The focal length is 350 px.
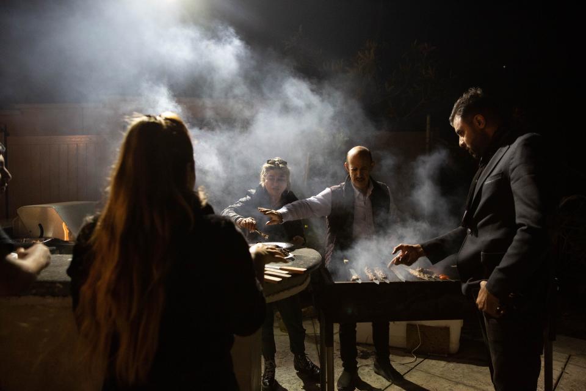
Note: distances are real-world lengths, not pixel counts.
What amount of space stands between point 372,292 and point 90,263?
247 cm

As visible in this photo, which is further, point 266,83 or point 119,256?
point 266,83

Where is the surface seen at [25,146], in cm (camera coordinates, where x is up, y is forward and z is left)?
(103, 744, 570)

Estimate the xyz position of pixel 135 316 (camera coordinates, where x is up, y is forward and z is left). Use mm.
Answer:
(-442, 1273, 575)

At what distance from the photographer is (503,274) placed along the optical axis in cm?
196

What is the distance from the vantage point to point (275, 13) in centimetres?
894

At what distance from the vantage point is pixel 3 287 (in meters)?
1.46

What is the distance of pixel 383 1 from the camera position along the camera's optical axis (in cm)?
923

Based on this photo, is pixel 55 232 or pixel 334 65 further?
pixel 334 65

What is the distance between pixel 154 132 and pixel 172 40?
7.53 metres

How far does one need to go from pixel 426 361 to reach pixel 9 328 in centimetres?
431

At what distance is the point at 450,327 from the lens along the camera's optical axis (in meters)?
4.57

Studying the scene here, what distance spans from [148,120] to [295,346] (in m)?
3.52

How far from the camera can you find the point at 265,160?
7.18 meters

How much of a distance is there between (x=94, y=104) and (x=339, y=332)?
6805 millimetres

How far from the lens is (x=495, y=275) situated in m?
2.01

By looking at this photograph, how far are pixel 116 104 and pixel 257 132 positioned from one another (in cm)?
307

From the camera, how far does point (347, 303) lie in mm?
3201

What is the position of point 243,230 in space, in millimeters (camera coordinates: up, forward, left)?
(-496, 5023, 707)

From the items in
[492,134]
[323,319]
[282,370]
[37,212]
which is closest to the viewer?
[492,134]

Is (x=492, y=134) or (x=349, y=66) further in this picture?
(x=349, y=66)

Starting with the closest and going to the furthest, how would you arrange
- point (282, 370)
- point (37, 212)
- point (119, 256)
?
point (119, 256) < point (282, 370) < point (37, 212)

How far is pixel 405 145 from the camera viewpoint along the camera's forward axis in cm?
731
